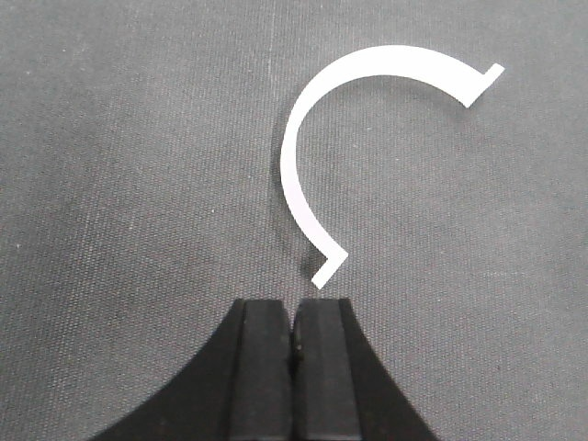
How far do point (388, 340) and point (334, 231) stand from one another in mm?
72

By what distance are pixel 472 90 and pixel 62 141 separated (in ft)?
0.891

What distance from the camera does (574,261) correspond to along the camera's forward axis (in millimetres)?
302

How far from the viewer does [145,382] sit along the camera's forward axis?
0.249 metres

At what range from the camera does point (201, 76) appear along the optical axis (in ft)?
1.004

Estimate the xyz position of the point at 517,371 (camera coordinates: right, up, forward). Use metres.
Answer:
(0.141, -0.104, 0.276)

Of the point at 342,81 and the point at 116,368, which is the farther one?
the point at 342,81

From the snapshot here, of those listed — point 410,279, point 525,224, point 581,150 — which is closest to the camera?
point 410,279

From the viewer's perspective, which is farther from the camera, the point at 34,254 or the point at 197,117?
the point at 197,117

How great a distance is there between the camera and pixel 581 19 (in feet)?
1.181

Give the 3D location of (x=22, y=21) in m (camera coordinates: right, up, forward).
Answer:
(-0.174, 0.119, 0.304)

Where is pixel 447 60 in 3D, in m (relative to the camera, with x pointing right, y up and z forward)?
(0.111, 0.095, 0.309)

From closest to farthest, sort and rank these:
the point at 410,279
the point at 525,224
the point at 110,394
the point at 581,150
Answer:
the point at 110,394
the point at 410,279
the point at 525,224
the point at 581,150

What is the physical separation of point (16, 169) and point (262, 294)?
0.548 feet

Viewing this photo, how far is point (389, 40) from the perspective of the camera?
1.087 ft

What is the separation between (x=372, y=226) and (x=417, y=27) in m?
0.158

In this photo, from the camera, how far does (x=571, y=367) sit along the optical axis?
0.281m

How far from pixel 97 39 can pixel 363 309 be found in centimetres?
24.7

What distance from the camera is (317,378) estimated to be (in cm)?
7.9

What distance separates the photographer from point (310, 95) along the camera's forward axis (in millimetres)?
298

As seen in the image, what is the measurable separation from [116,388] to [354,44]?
0.269 m

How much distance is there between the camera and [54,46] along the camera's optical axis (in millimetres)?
301
